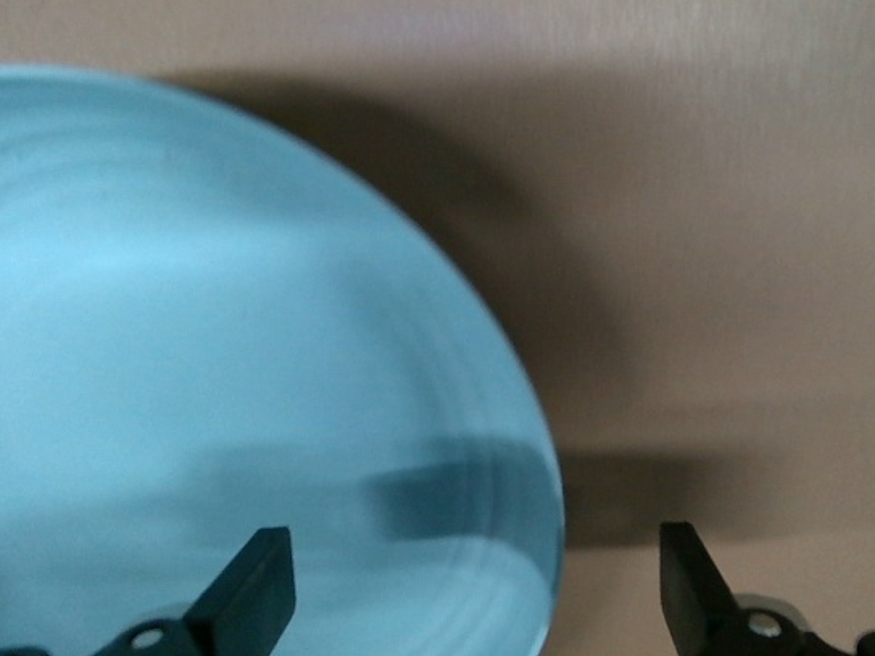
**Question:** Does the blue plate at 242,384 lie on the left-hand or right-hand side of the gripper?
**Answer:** Left.

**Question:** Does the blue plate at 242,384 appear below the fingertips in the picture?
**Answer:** No.

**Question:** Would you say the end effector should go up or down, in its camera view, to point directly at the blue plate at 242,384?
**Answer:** Up.

